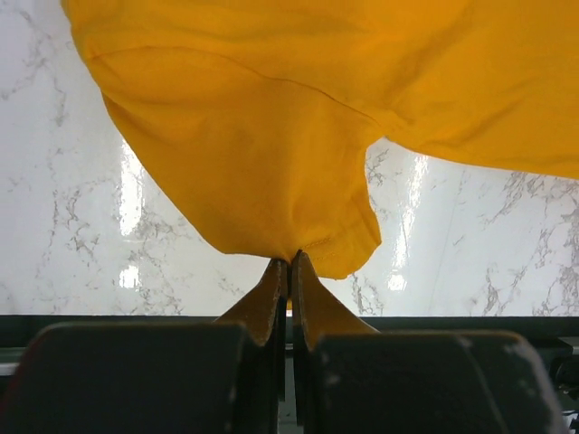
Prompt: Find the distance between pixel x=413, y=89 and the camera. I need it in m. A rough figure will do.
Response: 0.27 meters.

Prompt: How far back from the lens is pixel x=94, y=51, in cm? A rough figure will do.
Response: The depth is 20 centimeters.

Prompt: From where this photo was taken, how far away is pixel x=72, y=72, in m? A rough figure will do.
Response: It's 0.22 meters away.

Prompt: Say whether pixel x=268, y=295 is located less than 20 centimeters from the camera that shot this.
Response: Yes.

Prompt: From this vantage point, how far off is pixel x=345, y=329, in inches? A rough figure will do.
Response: Looks like 3 inches.

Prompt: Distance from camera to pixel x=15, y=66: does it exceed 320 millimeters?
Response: No.

